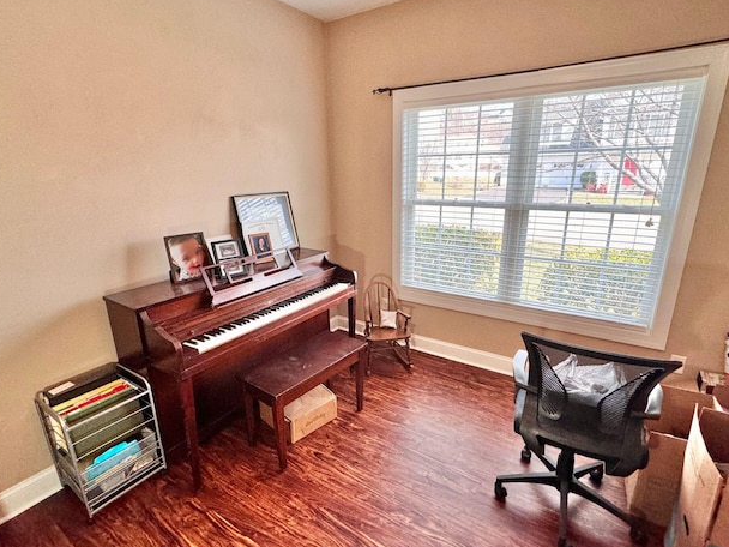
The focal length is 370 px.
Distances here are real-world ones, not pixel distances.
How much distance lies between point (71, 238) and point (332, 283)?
1470mm

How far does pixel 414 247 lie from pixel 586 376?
1.78 m

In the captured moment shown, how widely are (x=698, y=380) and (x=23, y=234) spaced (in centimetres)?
358

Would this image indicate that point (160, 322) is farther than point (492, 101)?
No

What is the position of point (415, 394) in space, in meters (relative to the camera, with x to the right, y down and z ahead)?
(0.36, 0.85, 2.60)

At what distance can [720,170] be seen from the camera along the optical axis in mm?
1941

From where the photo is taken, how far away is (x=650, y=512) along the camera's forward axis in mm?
1587

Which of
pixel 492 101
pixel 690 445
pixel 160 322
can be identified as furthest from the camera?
pixel 492 101

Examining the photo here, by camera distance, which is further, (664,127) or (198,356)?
(664,127)

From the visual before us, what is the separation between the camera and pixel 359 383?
2353 millimetres

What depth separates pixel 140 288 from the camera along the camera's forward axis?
200 centimetres

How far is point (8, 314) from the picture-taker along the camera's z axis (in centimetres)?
160

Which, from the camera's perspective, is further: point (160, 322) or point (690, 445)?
point (160, 322)

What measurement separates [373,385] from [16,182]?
7.44 feet

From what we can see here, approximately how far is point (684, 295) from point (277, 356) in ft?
7.92

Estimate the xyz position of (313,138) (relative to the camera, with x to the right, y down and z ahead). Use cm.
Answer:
(-42, -111, 304)

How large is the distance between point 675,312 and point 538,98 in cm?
153

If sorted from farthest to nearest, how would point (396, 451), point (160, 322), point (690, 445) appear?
point (396, 451)
point (160, 322)
point (690, 445)

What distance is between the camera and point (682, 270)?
2.11 meters

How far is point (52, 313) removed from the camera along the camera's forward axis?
1.72 m

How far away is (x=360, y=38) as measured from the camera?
284cm

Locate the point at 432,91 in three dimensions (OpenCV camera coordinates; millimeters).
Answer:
(478, -1283, 2619)

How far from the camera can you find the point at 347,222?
10.8ft
